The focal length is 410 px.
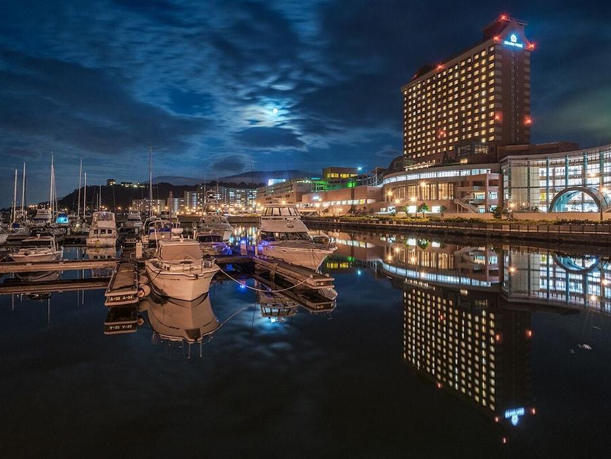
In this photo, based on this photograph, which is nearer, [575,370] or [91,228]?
[575,370]

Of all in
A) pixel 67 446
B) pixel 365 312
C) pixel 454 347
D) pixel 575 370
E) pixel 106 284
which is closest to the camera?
pixel 67 446

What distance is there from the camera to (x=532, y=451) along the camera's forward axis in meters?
8.03

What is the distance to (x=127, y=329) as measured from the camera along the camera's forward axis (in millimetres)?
16985

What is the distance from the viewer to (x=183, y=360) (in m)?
13.2

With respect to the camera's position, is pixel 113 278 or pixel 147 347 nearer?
pixel 147 347

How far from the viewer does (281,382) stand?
37.8 feet

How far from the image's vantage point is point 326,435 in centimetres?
872

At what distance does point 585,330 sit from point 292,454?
14057mm

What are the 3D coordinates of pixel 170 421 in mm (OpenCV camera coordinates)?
(-3046, 4327, 9364)

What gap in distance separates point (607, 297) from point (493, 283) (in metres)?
6.10

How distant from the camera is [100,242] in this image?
52395 millimetres

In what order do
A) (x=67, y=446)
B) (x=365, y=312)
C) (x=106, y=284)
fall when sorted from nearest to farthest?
(x=67, y=446)
(x=365, y=312)
(x=106, y=284)

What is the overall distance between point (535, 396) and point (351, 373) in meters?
4.89

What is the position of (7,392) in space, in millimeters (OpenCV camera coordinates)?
(-7888, 4328, 11158)

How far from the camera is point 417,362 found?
13141mm

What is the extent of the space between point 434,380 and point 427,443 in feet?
11.4

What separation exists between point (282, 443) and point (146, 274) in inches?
821

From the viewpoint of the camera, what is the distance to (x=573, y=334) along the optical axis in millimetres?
15563

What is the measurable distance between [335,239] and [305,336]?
178ft

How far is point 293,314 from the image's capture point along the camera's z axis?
1942 centimetres

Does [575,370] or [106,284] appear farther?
[106,284]

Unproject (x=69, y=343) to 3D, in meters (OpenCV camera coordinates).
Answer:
(-8.73, 4.23, 15.48)
